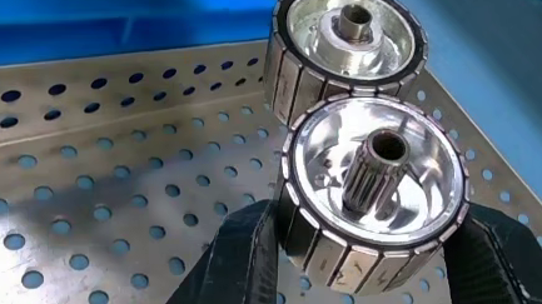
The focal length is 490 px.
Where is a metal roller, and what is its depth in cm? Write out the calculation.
Pixel: (343, 38)
Endpoints: (266, 60), (419, 25)
Apparent size = sqrt((419 - 266)^2 + (60 - 25)^2) = 157 px
Actual size ≈ 3.7 cm
Distance from the camera = focal length * actual size / apparent size = 490 * 3.7 / 157 = 11.5 cm
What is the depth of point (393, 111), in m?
0.097
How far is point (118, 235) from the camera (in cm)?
17.8
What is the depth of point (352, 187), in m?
0.084
